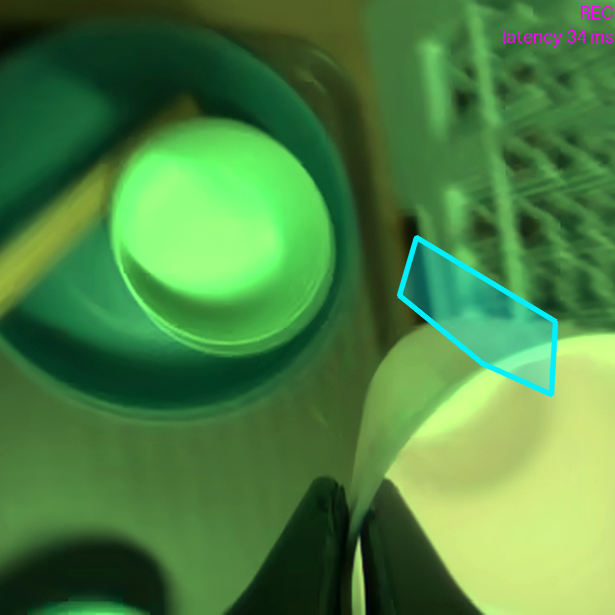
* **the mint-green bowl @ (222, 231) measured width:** 127 mm
